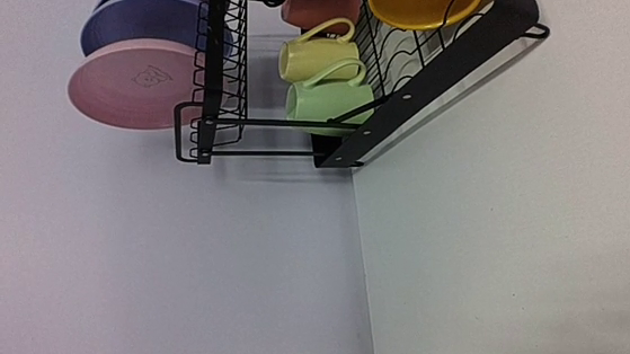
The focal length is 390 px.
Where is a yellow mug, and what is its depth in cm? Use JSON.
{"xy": [304, 58], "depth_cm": 50.6}
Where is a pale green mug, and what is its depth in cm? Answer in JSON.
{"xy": [313, 99], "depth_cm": 47.0}
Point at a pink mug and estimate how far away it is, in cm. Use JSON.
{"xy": [311, 5], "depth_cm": 51.6}
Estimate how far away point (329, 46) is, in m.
0.513
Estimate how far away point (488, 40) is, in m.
0.277
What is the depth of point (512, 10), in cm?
23.9
